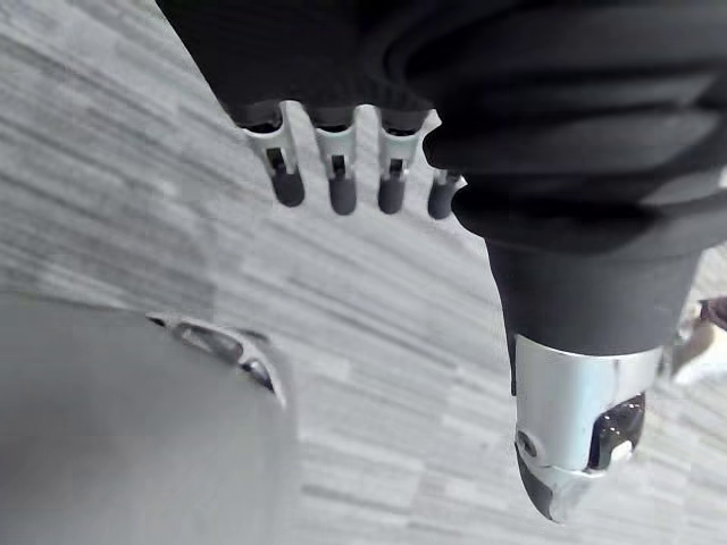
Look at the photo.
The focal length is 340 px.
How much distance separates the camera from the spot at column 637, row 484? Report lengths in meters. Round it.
0.88 meters
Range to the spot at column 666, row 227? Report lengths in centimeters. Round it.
5 centimeters
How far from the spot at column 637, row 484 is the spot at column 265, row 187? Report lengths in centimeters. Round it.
114 centimeters
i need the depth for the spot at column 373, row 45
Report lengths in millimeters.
61 millimeters
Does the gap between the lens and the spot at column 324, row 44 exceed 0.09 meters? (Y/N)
N
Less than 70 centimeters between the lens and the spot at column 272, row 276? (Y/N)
Y
